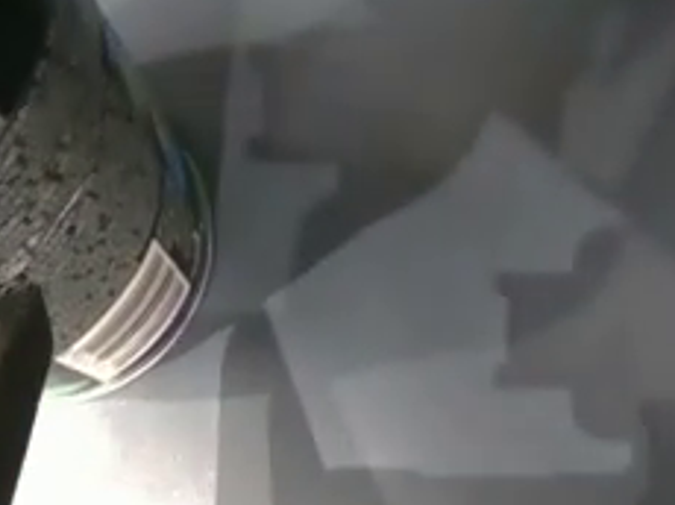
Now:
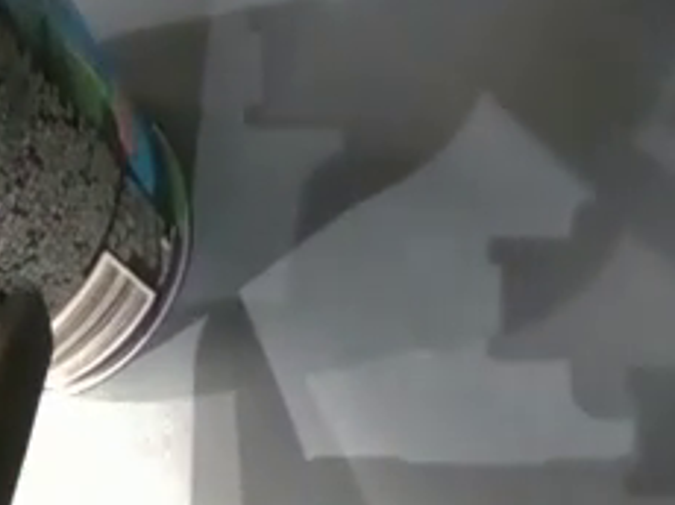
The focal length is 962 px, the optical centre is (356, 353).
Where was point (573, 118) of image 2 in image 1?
[574, 149]
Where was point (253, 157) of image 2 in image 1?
[277, 177]
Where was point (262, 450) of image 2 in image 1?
[283, 452]
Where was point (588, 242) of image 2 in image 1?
[587, 263]
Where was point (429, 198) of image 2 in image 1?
[441, 219]
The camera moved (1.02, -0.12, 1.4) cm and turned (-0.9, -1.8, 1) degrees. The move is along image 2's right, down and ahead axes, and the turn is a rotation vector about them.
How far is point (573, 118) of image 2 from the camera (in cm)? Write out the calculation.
In image 1: (574, 149)
Lens distortion: small
Without the rotation = (574, 149) rotated by (0.9, 1.8, -1) degrees = (603, 127)
Shift in x = 603 - 573 = 30 px
Pixels from centre = 603 - 356 = 247 px
Depth = (focal length · move right - pixels from centre · move ahead) / shift = (962 · 1.02 - 247 · 1.4) / 30 = (981.24 - 345.8) / 30 = 635.44 / 30 = 21.2 cm
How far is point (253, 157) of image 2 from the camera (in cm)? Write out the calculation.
In image 1: (277, 177)
Lens distortion: small
Without the rotation = (277, 177) rotated by (0.9, 1.8, -1) degrees = (304, 163)
Shift in x = 304 - 253 = 51 px
Pixels from centre = 304 - 356 = -52 px
Depth = (focal length · move right - pixels from centre · move ahead) / shift = (962 · 1.02 - (-52) · 1.4) / 51 = (981.24 - (-72.8)) / 51 = 1054.04 / 51 = 20.7 cm
